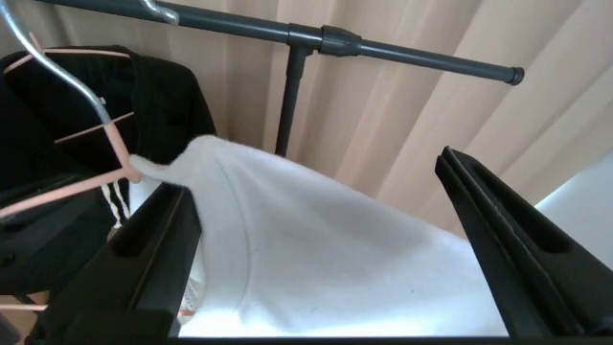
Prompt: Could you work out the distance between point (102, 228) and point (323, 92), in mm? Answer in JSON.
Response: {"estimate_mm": 562}

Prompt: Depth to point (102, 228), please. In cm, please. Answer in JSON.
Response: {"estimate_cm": 62.1}

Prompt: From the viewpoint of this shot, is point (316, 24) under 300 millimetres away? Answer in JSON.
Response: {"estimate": false}

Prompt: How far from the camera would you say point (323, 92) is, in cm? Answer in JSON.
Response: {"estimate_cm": 75.9}

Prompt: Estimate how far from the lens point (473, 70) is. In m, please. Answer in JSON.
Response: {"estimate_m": 0.390}

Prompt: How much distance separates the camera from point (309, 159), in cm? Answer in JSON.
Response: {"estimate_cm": 94.0}

